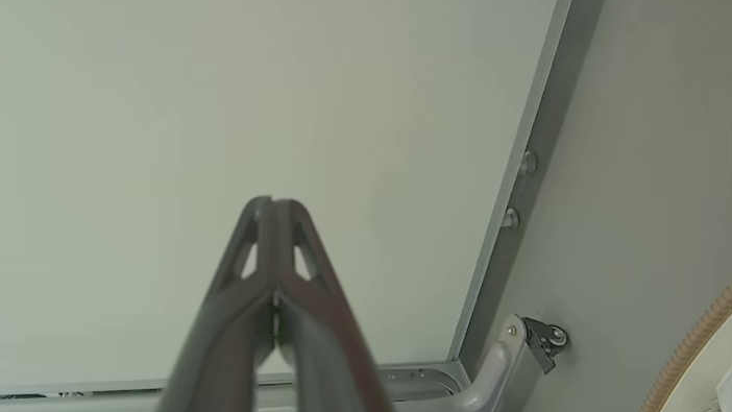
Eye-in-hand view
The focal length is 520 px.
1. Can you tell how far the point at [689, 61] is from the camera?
That's 0.601 m.
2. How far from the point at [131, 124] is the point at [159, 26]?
Best guess: 0.134 m.
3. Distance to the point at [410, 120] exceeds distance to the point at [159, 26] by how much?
Just about 0.154 m.
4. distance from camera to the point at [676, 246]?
0.634 m or so.
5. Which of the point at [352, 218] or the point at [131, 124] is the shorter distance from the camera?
The point at [131, 124], I think.
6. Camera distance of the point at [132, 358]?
Looks like 0.826 m.
